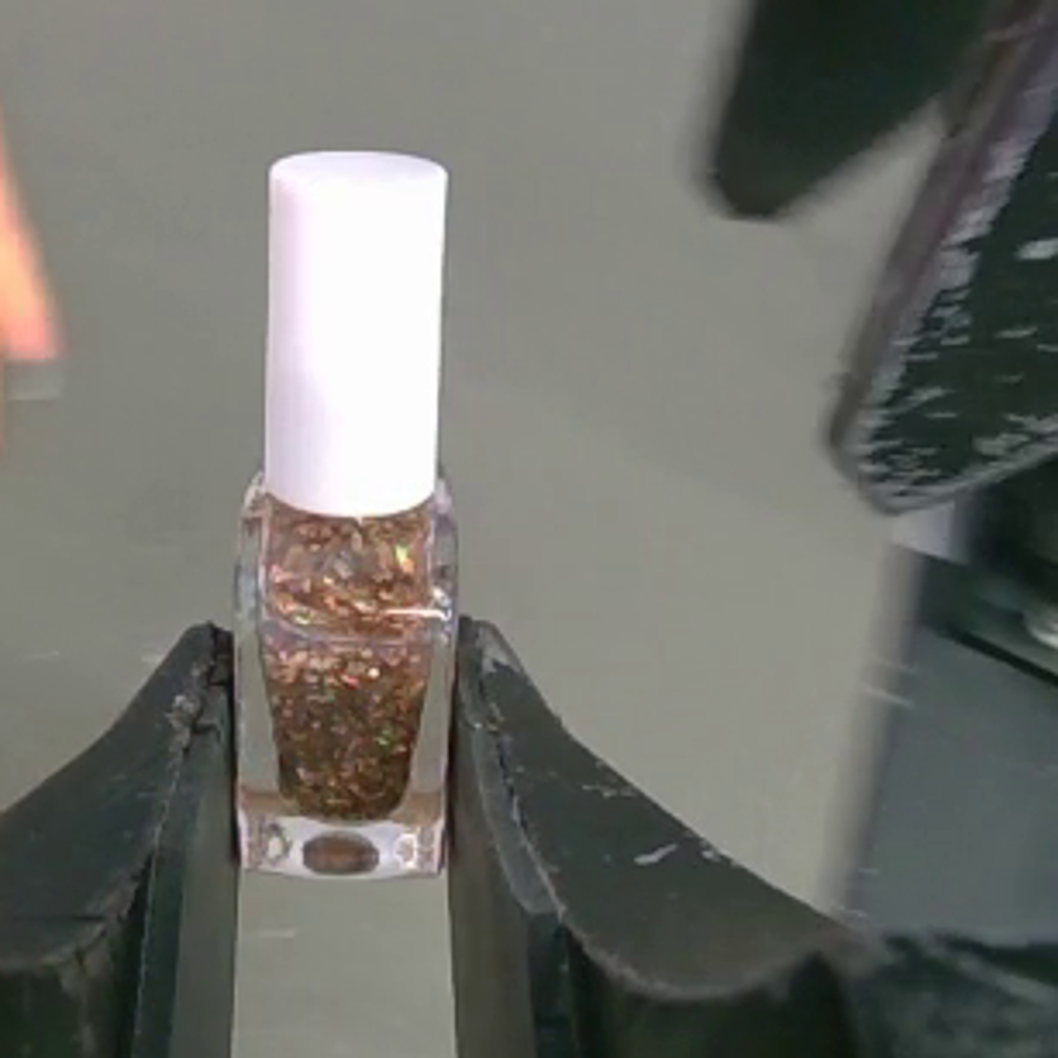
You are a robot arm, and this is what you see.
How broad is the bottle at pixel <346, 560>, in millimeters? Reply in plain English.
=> The physical width of the bottle at pixel <346, 560> comes out to 19 mm.
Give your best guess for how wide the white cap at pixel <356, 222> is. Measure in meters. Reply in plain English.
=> The width across the white cap at pixel <356, 222> works out to 0.015 m.
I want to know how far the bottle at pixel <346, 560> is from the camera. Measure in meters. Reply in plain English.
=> From where the picture was taken, the bottle at pixel <346, 560> is about 0.118 m away.
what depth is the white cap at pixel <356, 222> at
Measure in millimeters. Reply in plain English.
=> Measured from the camera, the white cap at pixel <356, 222> is 110 mm away.
